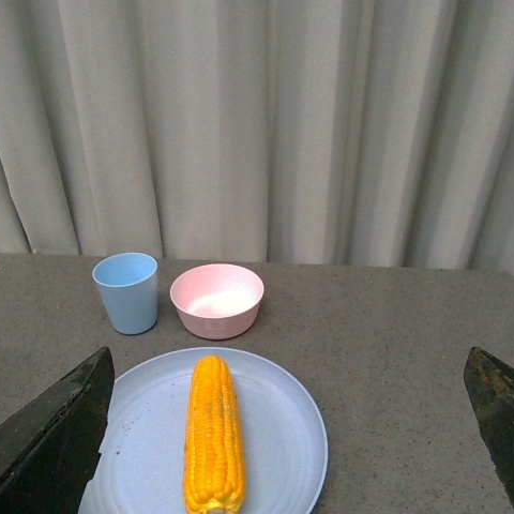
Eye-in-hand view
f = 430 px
Query: Along the direction of approach, how far does the corn lie ahead of the tips?
a. 24.2cm b. 13.4cm c. 43.9cm d. 79.3cm
Result: b
Query: Report the horizontal and vertical correction that brings the gripper in line with the corn.
a. left by 3.4cm, then down by 23.0cm b. right by 3.4cm, then down by 23.0cm c. right by 3.4cm, then up by 23.0cm d. left by 3.4cm, then up by 23.0cm
Result: a
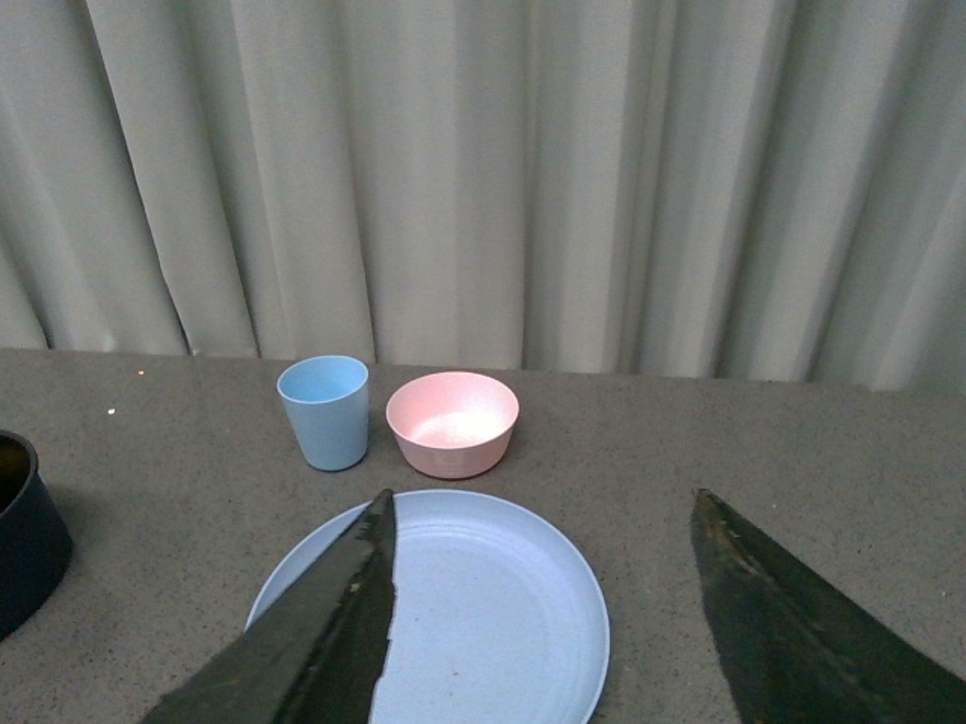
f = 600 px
Query: Along the direction of approach, how far does the cup at pixel <323, 408> lie ahead of the tips?
a. 33.8cm b. 50.4cm
Result: a
